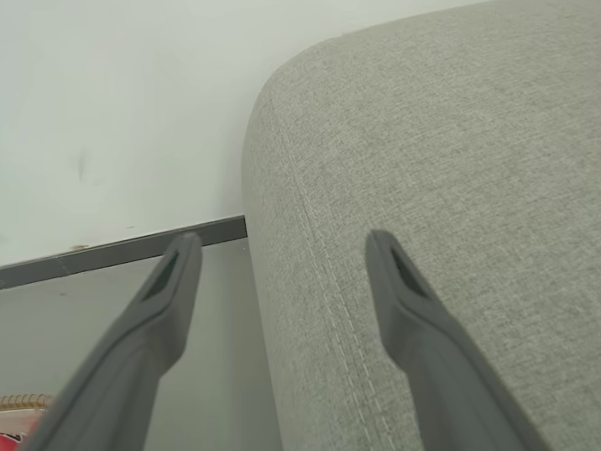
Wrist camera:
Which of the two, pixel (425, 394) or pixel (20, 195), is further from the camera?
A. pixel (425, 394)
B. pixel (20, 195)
B
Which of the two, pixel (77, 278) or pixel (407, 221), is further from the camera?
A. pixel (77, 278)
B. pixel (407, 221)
A
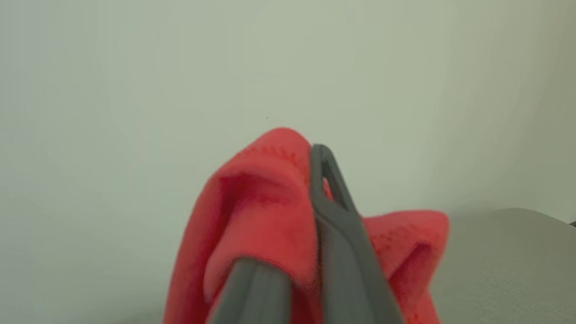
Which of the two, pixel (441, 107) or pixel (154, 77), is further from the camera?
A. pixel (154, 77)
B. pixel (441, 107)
B
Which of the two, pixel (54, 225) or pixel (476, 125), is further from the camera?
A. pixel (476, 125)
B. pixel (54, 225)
A
